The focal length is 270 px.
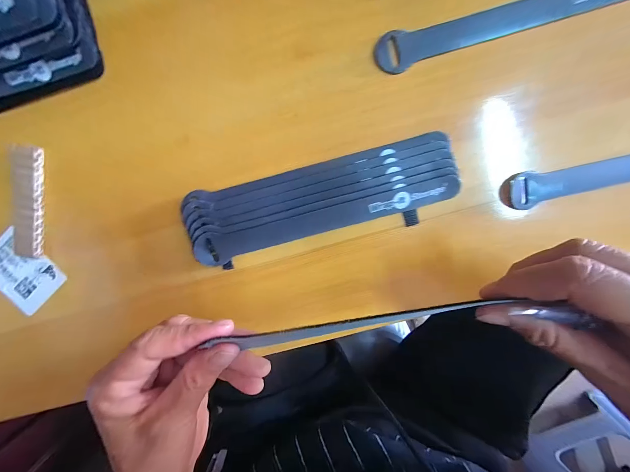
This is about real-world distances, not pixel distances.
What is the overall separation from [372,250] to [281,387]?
0.787 feet

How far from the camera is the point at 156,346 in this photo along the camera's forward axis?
0.465 ft

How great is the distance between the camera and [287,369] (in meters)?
0.35

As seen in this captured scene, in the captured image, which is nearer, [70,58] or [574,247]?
[574,247]

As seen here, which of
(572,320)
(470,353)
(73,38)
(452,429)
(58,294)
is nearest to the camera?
(572,320)

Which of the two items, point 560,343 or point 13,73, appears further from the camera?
point 13,73

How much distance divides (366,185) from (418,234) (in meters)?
0.06

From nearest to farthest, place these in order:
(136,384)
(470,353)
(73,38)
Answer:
(136,384), (73,38), (470,353)

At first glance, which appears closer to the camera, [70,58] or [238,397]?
[70,58]

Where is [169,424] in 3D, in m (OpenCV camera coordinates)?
(-0.080, 0.103, 0.146)

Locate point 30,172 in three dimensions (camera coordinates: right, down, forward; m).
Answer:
(-0.213, -0.047, 0.201)

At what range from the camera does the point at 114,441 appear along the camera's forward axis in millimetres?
148

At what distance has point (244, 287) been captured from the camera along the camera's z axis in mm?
213

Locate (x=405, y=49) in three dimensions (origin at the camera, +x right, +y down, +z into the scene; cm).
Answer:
(6.4, -13.1, 18.9)

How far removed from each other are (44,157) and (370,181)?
24.9cm

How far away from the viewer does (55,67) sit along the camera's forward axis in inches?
7.36

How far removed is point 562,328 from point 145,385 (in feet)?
0.74

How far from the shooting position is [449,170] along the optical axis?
192mm

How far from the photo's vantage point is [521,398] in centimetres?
28.8

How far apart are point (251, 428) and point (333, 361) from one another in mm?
126

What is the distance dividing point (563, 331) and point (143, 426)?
0.735ft

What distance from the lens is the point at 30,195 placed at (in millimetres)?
202

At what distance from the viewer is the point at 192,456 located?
18.0cm
